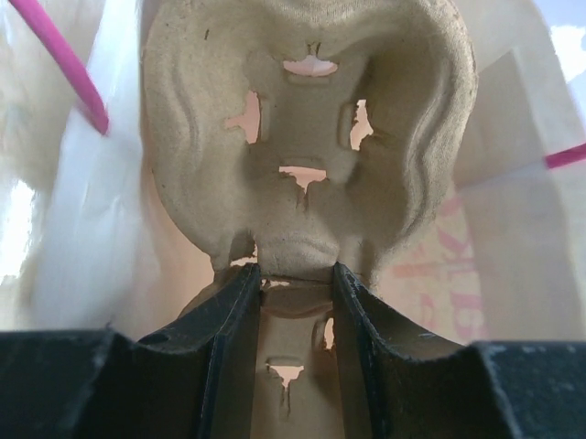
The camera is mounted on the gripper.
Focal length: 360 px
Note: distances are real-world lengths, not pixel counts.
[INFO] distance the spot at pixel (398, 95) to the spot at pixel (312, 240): 0.06 m
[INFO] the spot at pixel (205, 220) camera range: 0.14 m
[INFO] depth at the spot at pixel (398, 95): 0.13 m
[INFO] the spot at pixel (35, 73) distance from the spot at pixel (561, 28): 0.40 m
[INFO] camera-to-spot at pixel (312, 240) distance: 0.14 m
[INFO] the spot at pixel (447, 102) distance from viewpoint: 0.12 m
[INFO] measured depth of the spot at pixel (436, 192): 0.13 m
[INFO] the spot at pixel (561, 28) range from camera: 0.29 m
